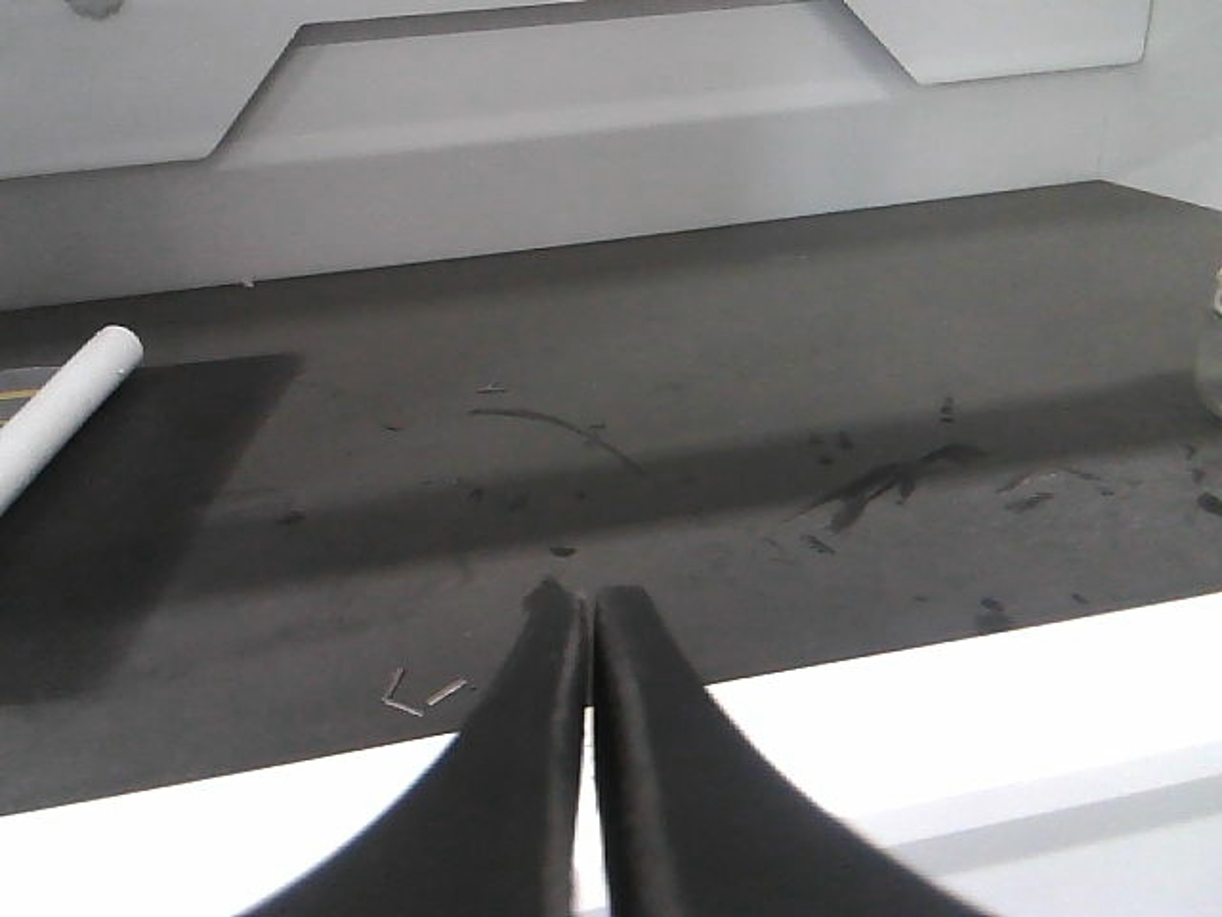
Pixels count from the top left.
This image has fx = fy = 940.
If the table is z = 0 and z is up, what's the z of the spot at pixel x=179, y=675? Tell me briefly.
Its height is 0 mm.

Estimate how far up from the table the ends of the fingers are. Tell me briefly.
I'd estimate 182 mm.

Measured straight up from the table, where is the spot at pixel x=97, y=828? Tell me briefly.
It's 19 mm up.

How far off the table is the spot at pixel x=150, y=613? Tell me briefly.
Its height is 0 mm.

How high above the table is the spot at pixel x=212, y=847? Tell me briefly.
It's 17 mm up.

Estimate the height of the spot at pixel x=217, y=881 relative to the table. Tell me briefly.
It's 15 mm up.

